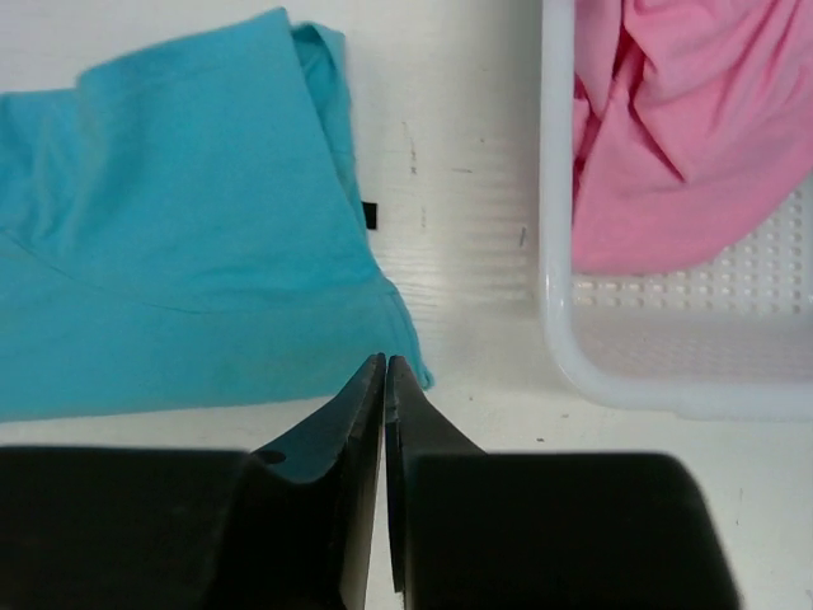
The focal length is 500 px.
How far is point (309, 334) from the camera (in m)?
0.280
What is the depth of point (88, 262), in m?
0.272
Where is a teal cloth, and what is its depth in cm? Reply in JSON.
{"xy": [187, 263], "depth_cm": 27.5}
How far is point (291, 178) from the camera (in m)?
0.274
